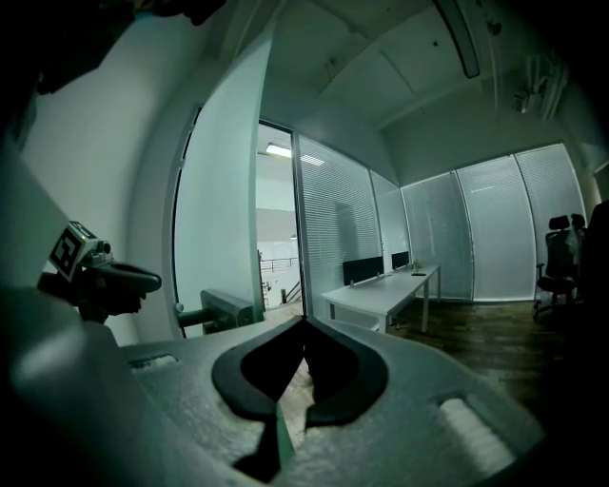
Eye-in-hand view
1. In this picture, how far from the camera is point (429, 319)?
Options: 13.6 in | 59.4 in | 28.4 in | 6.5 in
59.4 in
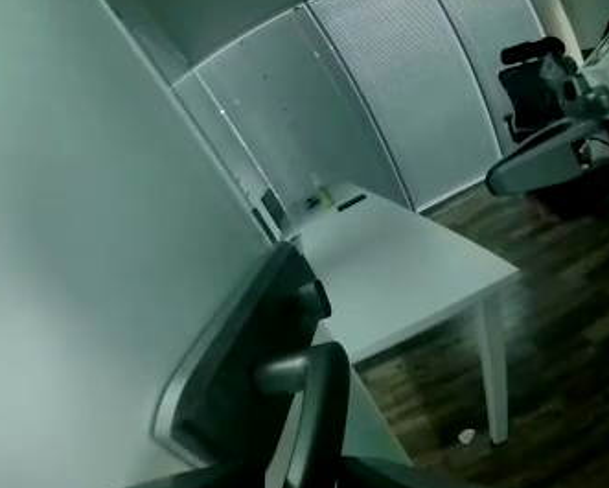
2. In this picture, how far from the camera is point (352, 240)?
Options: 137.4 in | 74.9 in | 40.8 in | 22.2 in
40.8 in
